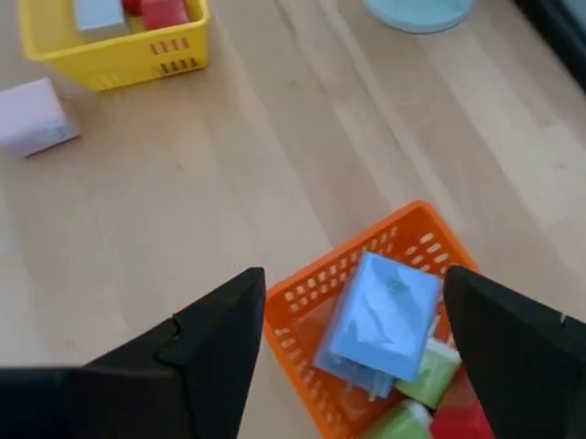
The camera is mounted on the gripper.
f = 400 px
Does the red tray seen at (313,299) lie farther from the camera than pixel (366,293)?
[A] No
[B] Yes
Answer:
[B]
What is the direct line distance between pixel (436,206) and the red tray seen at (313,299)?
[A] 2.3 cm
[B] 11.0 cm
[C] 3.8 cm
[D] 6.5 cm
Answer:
[B]
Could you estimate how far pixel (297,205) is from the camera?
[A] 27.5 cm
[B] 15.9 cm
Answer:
[A]
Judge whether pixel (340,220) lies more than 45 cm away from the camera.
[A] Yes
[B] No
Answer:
[B]
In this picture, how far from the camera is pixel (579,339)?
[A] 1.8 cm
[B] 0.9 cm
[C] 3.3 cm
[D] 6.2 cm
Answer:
[D]
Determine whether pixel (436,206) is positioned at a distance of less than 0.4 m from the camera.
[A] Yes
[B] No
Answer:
[A]
